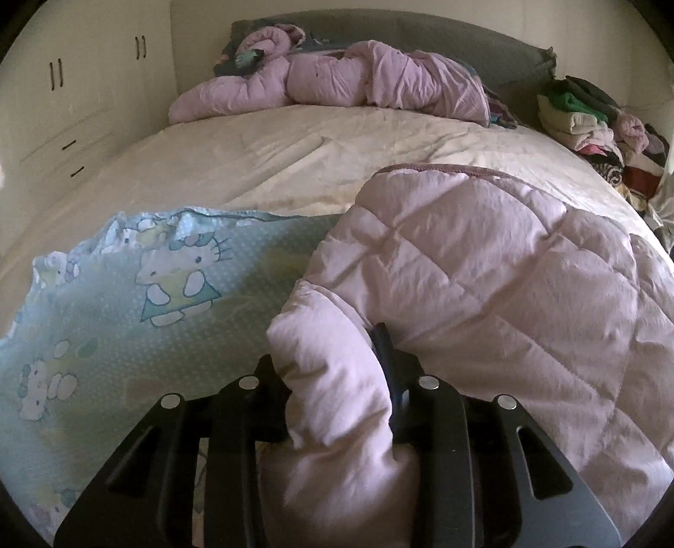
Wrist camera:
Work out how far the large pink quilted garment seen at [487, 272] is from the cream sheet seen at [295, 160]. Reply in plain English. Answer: Measured in 3D, the distance from the large pink quilted garment seen at [487, 272] to the cream sheet seen at [295, 160] is 0.375 meters.
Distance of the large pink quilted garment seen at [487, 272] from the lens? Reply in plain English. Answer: From the look of it, the large pink quilted garment seen at [487, 272] is 0.104 meters from the camera.
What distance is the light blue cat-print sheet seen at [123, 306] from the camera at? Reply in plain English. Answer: Looking through the camera, the light blue cat-print sheet seen at [123, 306] is about 0.173 meters away.
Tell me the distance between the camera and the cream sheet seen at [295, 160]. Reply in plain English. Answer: The distance from the camera to the cream sheet seen at [295, 160] comes out to 0.400 meters.
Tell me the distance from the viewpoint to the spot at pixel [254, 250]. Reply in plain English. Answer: From the lens, the spot at pixel [254, 250] is about 0.211 meters away.
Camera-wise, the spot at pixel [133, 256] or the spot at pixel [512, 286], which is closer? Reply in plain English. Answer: Of the spot at pixel [133, 256] and the spot at pixel [512, 286], the lower depth value goes to the spot at pixel [512, 286].
